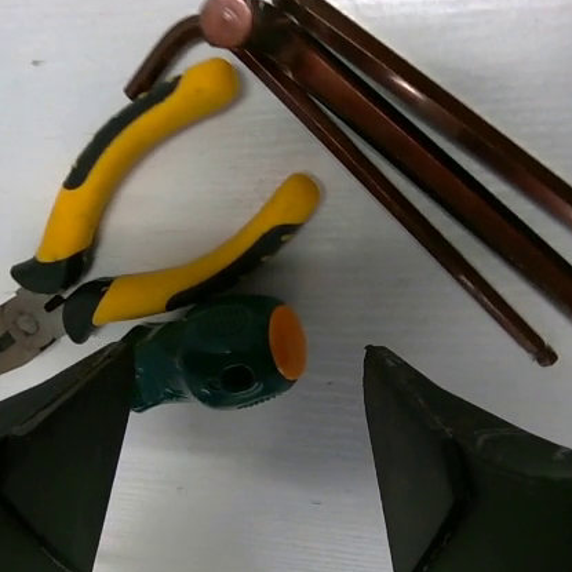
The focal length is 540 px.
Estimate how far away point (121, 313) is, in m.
0.17
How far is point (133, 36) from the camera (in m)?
0.15
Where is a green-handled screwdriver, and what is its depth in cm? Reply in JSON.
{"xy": [212, 357], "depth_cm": 14.7}
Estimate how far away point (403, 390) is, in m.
0.11
